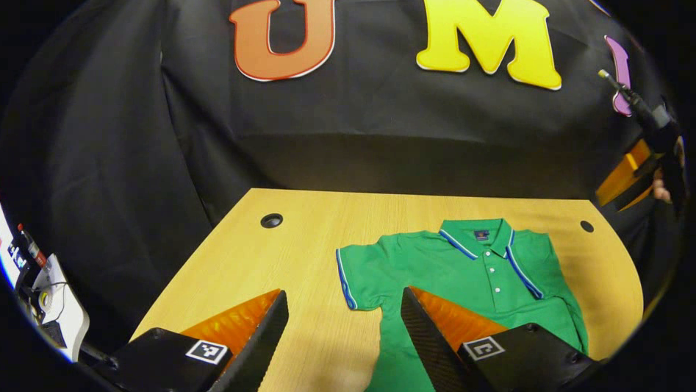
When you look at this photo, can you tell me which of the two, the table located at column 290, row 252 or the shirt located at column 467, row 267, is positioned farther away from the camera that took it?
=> the table
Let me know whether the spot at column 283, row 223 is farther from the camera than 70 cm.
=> no
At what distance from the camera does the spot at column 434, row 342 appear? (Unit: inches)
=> around 3.2 in
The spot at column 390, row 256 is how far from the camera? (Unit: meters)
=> around 0.393 m
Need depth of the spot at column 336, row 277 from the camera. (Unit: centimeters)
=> around 36.6 cm
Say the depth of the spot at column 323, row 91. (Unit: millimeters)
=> around 461 mm
